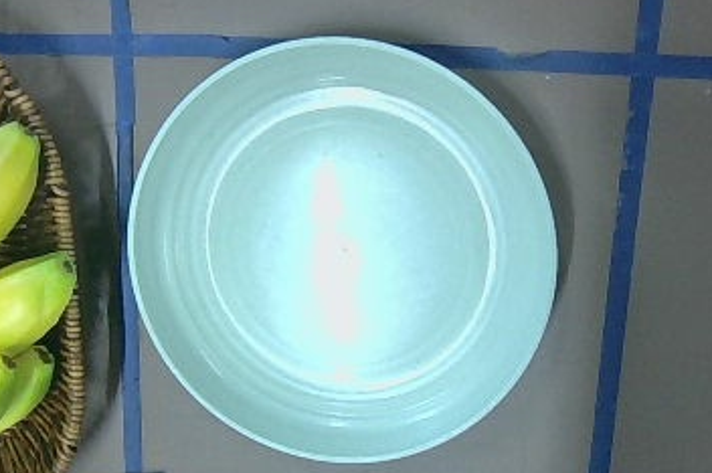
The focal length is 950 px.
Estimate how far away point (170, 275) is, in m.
0.45
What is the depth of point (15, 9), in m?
0.45
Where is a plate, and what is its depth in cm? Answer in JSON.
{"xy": [342, 239], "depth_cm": 44.4}
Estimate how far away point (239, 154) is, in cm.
43.7
